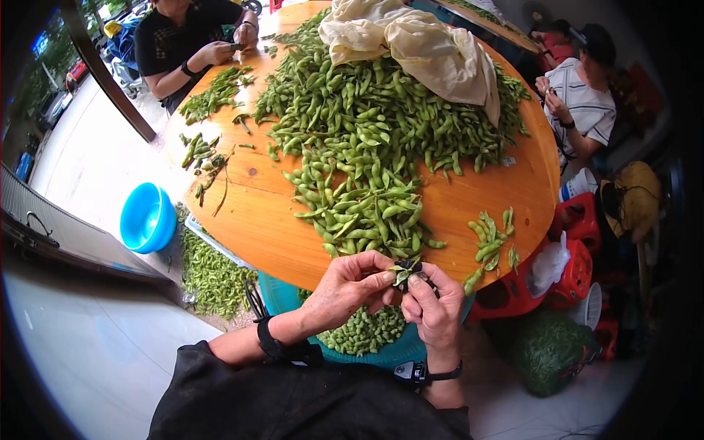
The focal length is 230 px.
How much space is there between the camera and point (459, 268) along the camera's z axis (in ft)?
1.078

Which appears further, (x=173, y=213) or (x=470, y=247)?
(x=173, y=213)

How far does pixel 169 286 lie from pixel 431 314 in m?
1.300

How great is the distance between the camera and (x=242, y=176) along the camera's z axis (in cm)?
38.1

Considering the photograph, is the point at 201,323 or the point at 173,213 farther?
the point at 173,213

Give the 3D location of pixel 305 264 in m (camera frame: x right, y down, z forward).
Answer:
(-0.053, 0.086, 0.332)

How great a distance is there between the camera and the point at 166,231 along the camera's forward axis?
0.932 m

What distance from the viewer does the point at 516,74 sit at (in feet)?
1.970

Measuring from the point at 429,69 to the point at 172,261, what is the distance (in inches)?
55.32

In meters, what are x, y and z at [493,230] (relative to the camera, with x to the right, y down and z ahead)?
(0.280, 0.042, 0.340)

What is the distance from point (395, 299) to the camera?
0.267m

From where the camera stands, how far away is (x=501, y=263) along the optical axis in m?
0.333

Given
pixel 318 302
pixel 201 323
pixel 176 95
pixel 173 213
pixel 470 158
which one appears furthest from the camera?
pixel 173 213

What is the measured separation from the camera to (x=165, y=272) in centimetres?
95.6

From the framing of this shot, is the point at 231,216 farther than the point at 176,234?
No

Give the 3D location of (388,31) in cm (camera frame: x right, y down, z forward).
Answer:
(7.6, -27.7, 26.6)

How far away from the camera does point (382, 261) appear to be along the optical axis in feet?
0.887

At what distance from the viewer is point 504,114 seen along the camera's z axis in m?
0.428

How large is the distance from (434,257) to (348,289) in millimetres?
175

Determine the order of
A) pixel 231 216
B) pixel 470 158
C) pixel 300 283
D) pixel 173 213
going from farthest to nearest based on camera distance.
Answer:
pixel 173 213 > pixel 470 158 > pixel 231 216 > pixel 300 283

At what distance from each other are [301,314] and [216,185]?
278 millimetres

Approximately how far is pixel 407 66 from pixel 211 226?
16.33 inches

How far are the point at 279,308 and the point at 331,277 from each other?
178 mm
